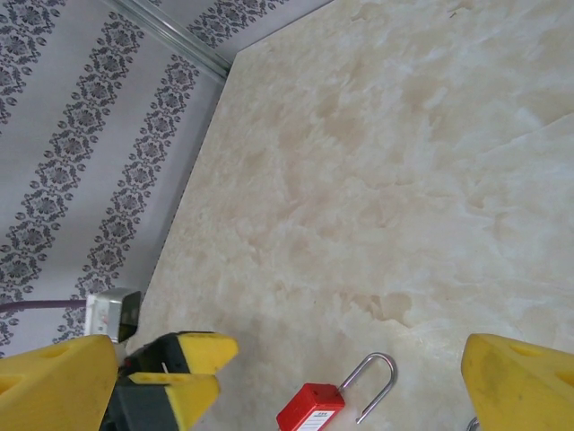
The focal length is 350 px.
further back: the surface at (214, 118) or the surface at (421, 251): the surface at (214, 118)
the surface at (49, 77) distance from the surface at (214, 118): 298mm
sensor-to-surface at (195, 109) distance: 804mm
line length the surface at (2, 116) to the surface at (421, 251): 689mm
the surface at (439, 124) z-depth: 328mm
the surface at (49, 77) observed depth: 625mm
